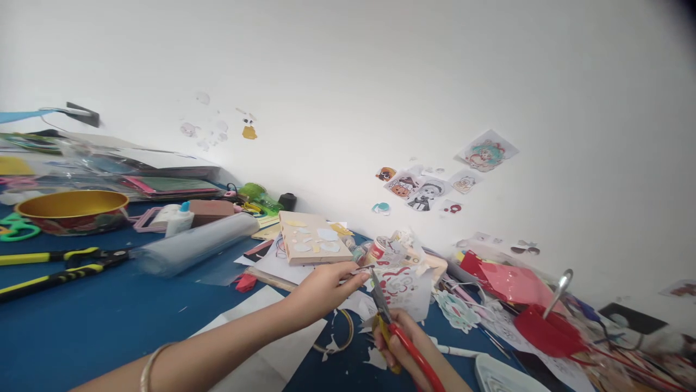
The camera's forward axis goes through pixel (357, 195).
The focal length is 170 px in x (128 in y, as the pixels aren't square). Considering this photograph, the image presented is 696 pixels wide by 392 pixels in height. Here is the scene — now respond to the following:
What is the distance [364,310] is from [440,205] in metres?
0.47

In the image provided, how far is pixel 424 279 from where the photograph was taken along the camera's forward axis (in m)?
0.27

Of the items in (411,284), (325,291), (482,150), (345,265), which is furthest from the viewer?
(482,150)

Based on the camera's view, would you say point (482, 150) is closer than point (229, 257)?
No

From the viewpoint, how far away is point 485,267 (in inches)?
23.89

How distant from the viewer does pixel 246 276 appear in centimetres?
31.7

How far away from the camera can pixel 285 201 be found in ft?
2.17

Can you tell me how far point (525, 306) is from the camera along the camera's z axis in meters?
0.51

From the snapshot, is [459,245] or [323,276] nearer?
[323,276]

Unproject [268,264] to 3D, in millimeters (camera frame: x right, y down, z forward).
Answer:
(-171, 175, 332)

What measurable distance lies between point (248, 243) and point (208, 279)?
136mm

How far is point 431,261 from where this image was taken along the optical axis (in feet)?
1.65

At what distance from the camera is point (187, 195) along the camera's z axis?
20.91 inches

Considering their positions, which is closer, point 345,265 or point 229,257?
point 345,265

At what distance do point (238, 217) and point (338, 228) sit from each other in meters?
0.29

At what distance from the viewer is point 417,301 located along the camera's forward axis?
27.7cm

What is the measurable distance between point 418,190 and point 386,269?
17.23 inches

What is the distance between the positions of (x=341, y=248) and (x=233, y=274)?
0.21m

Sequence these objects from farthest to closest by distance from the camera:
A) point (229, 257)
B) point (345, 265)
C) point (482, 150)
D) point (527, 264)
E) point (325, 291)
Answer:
point (527, 264), point (482, 150), point (229, 257), point (345, 265), point (325, 291)

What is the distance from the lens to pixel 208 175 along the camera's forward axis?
29.13 inches

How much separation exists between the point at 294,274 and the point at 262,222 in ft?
1.07

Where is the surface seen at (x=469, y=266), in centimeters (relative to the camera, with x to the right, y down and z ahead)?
(38.7, 32.9, 60.5)

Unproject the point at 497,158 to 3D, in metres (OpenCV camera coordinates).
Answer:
(0.448, -0.158, 0.558)
